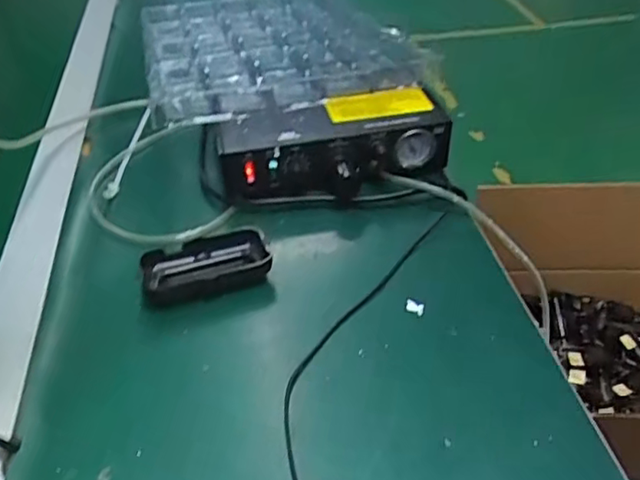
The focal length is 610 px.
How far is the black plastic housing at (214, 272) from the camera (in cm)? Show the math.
Edges: (142, 284), (270, 252)
Actual span: about 11.6 cm
Span in pixels = sqrt((270 - 142)^2 + (284 - 252)^2) = 132 px
Depth = focal length * actual span / span in pixels = 610 * 11.6 / 132 = 53.6 cm
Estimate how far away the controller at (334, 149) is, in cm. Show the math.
Edges: (219, 163), (451, 133)
Actual span: about 23.6 cm
Span in pixels = sqrt((451 - 219)^2 + (163 - 133)^2) = 234 px
Depth = focal length * actual span / span in pixels = 610 * 23.6 / 234 = 61.5 cm
